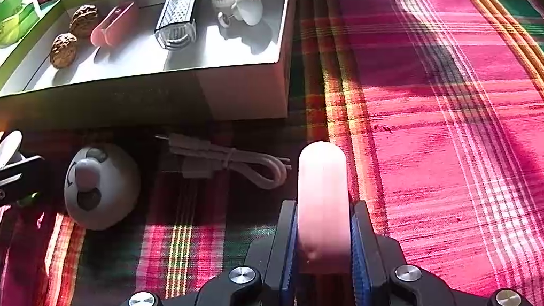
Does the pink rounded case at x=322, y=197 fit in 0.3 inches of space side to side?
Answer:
no
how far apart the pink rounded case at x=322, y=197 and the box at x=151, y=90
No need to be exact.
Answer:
4 inches
